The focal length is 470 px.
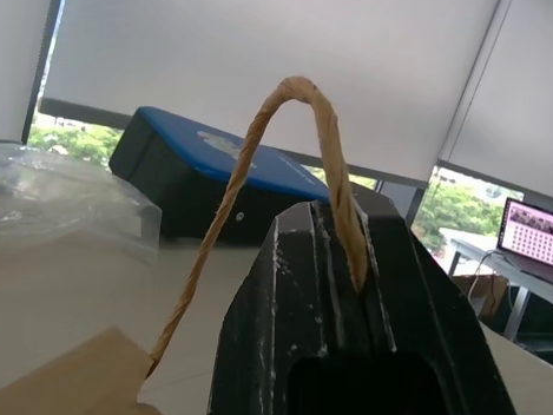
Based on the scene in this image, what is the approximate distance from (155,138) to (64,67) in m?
0.277

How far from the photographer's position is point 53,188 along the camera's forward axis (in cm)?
44.9

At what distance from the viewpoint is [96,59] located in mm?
766

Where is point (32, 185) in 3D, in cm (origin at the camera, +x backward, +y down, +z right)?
(-44.0, -2.1, -22.9)

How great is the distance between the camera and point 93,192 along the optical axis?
45.6 cm

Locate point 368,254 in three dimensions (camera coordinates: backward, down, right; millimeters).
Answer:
(-66, 6, 13)

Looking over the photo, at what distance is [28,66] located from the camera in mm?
694

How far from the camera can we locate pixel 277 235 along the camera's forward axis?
0.069 meters

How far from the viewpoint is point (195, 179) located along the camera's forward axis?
55.1cm

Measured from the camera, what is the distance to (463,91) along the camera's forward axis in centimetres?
155.6

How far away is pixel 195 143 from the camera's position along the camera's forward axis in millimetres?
606

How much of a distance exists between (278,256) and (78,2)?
0.791m

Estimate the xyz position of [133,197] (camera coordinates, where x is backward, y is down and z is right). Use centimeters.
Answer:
(-46.5, -1.1, -14.1)

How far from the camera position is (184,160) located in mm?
550

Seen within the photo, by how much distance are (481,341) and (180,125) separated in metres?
0.623

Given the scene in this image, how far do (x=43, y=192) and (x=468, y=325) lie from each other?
0.463 meters
